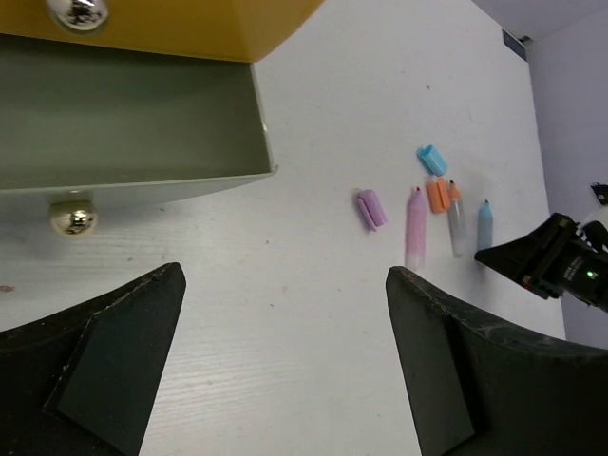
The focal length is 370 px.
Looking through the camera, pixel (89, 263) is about 24.6 centimetres away.
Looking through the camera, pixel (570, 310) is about 74.6 centimetres away.
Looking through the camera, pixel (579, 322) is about 73.4 centimetres away.
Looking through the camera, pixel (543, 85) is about 80.7 centimetres away.
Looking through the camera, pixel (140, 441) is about 11.4 centimetres away.
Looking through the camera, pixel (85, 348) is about 8.4 centimetres away.
